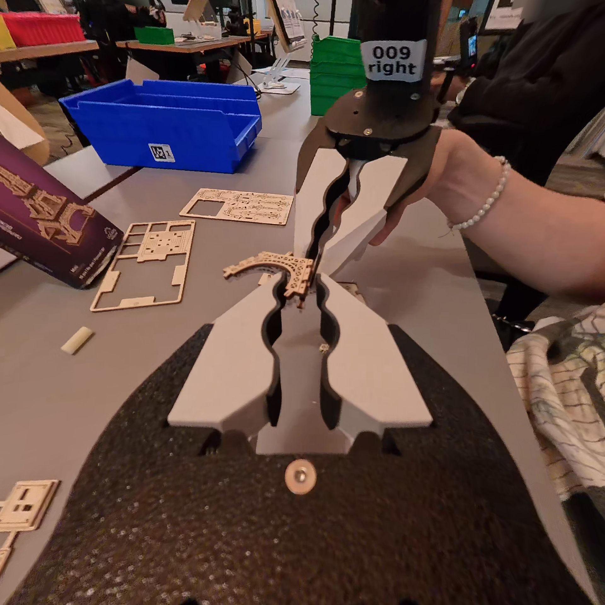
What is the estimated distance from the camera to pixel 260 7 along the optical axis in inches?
169.72

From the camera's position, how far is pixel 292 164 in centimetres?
53.5

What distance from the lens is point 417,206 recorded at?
42.8cm

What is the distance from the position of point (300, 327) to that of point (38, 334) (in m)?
0.254

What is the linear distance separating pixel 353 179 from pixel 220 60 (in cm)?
447.4

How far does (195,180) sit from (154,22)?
3.404 m

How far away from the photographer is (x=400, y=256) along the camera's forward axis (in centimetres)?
34.0

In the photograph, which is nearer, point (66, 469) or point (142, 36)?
point (66, 469)

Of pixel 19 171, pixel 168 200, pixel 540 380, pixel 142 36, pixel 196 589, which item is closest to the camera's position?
pixel 196 589

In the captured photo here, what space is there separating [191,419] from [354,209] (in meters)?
0.142

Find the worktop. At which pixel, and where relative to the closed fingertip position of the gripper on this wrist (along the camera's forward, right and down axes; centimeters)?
[65, 393], offset (5.7, -19.6, 8.9)

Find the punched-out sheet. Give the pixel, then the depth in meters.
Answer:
[144, 265], 0.315 meters

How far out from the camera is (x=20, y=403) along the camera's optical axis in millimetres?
203

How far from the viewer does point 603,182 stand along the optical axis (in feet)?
7.479

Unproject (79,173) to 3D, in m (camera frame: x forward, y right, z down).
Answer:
(0.476, -0.418, -0.243)

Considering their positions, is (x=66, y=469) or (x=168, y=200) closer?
(x=66, y=469)

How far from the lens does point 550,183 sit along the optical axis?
2266 millimetres

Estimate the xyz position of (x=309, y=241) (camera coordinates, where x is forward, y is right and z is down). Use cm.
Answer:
(15.8, 0.4, -3.8)

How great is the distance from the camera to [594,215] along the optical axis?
0.253 m
